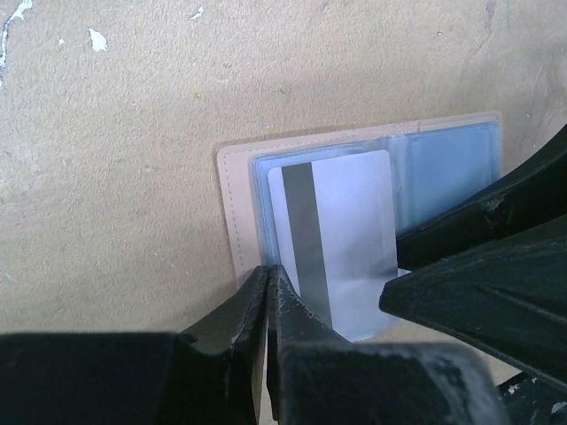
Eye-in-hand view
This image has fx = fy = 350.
> how far to the thin credit card at pixel (331, 204) from the fingertips
I need it in millimetres. No need to be exact. Write numbers in words.
Forty-one millimetres.
